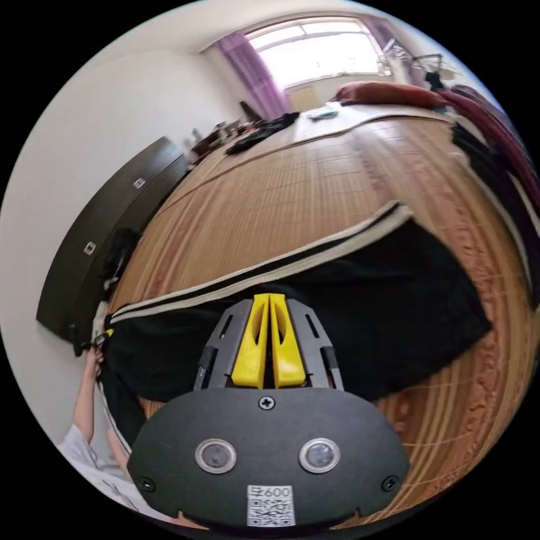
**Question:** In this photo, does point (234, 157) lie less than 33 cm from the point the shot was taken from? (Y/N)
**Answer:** N

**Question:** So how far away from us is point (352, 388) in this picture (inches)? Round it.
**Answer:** About 5 in

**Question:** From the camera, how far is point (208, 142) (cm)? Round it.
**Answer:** About 155 cm

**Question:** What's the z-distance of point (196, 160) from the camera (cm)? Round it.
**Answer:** About 167 cm

